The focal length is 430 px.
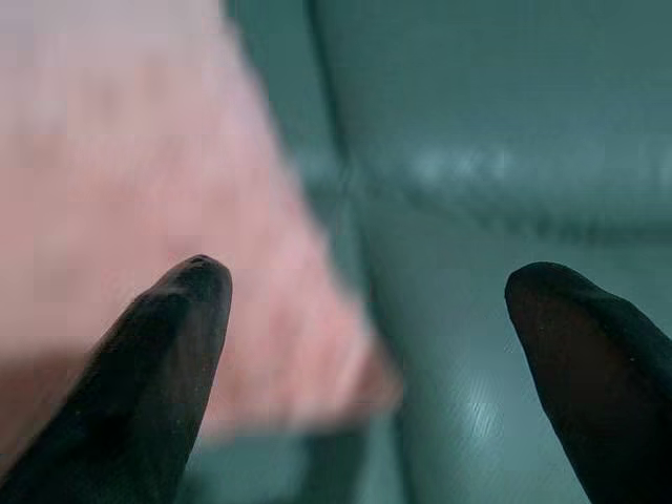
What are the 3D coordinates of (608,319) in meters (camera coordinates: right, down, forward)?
(0.046, 0.011, 0.072)

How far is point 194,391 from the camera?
0.267 feet

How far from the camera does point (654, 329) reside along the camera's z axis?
0.070 metres

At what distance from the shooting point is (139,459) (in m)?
0.061

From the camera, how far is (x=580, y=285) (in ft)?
0.269

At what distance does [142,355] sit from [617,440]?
0.077m

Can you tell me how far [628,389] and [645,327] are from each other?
0.011 metres

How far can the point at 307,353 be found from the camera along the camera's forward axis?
17.1 centimetres

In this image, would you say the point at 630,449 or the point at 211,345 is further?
the point at 211,345

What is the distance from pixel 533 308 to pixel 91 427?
0.081 meters

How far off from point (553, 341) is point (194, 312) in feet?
0.239

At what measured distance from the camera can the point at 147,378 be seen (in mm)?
63

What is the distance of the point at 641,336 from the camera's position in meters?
0.068

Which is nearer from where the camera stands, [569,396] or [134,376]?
[134,376]

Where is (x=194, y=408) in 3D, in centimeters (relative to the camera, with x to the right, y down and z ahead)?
(-2.7, 3.0, 8.2)

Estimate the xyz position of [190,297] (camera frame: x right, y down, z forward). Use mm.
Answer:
(-27, 9, 80)

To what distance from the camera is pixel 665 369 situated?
62 mm

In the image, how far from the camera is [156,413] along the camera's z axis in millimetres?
65

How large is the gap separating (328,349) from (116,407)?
0.403 ft

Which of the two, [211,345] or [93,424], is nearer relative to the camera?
[93,424]
